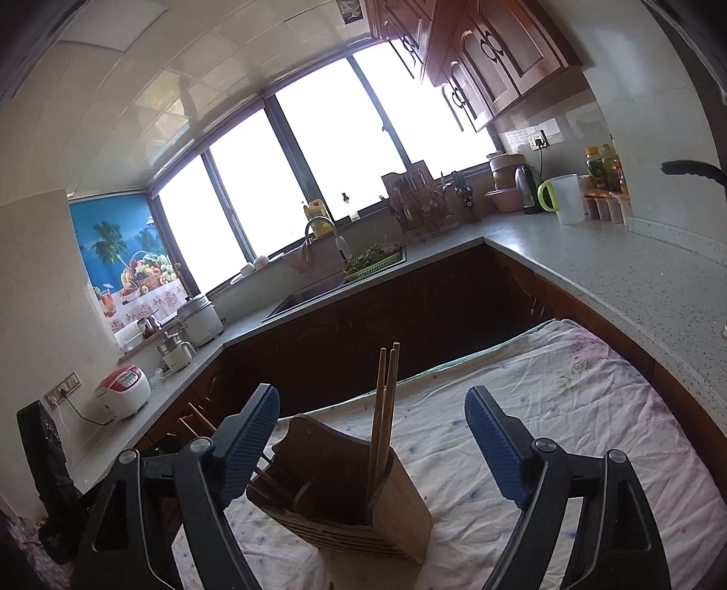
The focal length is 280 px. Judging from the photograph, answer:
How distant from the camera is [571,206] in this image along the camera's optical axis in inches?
28.07

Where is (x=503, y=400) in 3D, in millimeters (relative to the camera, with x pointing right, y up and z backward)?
(204, -152, -354)

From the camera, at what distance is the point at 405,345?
4.218 feet

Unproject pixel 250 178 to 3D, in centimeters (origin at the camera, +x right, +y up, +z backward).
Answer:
(-84.3, 88.3, -186.6)

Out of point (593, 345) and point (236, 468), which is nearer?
point (236, 468)

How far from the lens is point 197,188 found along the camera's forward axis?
190.3 cm

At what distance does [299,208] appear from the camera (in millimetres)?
1892

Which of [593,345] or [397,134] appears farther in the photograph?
[397,134]

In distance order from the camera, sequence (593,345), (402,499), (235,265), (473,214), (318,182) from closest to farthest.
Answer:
(402,499)
(593,345)
(473,214)
(318,182)
(235,265)

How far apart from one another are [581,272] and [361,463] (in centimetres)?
55.1

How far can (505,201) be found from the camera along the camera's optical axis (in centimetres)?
127.6

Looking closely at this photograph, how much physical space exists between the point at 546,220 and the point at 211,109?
7.294 feet

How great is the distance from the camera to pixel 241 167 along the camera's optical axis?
6.052ft

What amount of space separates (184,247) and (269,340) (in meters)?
1.448

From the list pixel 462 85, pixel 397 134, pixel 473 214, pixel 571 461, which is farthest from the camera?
pixel 397 134

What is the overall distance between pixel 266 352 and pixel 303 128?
1.512m

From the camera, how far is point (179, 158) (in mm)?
1795

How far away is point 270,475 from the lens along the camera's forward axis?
0.773 ft

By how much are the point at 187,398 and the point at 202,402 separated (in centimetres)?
9.0

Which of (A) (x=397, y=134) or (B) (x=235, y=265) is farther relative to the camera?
(B) (x=235, y=265)

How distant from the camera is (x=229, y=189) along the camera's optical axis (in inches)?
75.09

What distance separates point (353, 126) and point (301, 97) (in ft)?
1.543

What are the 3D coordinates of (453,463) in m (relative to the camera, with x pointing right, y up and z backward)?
(0.114, -0.212, -0.296)
